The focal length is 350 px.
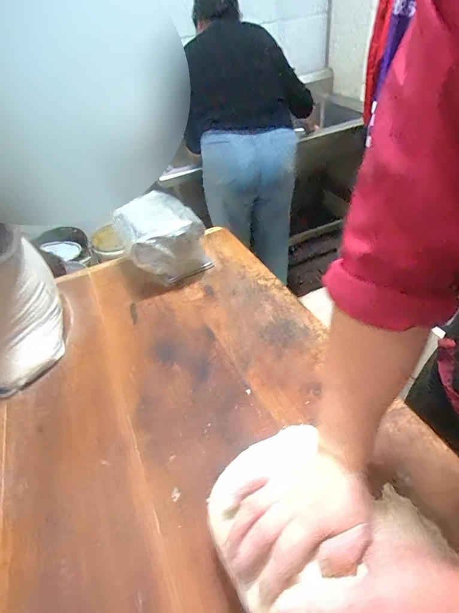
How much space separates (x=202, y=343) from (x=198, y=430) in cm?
18.3

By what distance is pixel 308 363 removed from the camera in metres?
0.636

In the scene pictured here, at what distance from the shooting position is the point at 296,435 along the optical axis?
45.9cm

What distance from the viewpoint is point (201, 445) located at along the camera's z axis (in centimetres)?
53.6

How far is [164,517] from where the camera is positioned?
470 millimetres

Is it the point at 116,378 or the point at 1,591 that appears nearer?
the point at 1,591

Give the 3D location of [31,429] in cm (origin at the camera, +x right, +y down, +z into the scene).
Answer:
(-33.3, 20.6, 58.8)

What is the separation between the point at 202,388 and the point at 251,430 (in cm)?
11.9

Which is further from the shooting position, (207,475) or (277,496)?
(207,475)

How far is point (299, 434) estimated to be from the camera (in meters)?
0.456

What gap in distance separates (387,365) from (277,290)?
1.542ft

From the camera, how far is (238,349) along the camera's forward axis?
26.70 inches

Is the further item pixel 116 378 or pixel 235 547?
pixel 116 378

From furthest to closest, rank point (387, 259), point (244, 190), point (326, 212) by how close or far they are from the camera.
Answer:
point (326, 212) → point (244, 190) → point (387, 259)

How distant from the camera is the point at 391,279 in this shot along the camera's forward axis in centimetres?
30.0

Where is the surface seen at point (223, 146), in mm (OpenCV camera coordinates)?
(-20, -556, 1213)

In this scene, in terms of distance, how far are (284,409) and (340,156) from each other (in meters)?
1.544

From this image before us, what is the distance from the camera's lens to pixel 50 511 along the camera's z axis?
489 millimetres

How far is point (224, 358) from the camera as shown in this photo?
66.4 centimetres

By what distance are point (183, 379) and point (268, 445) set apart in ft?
0.767

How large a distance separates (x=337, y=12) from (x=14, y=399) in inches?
94.86

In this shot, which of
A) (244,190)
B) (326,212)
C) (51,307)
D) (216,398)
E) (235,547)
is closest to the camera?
(235,547)

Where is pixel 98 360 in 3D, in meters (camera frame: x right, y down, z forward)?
(-0.256, 0.105, 0.684)
